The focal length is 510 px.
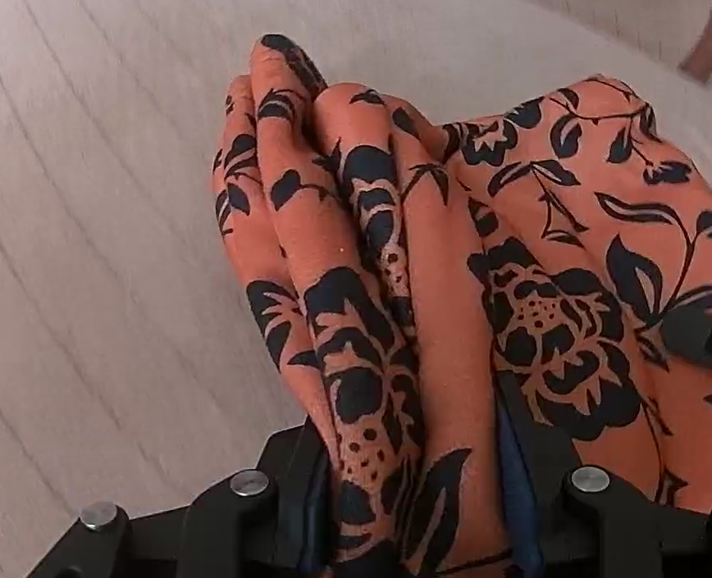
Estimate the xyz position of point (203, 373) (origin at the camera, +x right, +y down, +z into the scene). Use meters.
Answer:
(-0.054, 0.030, 0.170)

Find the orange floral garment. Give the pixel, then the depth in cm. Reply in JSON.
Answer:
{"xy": [563, 284], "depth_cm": 14.8}

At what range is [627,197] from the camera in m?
0.186

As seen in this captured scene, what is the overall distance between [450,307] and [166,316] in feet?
0.369

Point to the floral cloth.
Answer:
[496,267]

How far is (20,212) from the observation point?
17.0 centimetres

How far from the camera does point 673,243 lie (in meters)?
0.172

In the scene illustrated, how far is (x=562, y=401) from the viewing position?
0.406 feet

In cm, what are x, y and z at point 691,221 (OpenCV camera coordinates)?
(13.7, -2.6, 17.3)

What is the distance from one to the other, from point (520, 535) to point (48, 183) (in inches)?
8.18

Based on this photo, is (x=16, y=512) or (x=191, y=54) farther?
(x=191, y=54)

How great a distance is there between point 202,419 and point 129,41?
0.211 m

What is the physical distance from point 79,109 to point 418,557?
0.755 feet

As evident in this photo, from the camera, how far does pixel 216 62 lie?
254 mm

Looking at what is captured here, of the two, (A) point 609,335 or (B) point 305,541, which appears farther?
(A) point 609,335

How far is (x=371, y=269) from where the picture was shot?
11.0 centimetres

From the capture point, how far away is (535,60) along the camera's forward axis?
1.330ft

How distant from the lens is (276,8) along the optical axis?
302mm

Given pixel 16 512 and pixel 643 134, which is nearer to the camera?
pixel 16 512
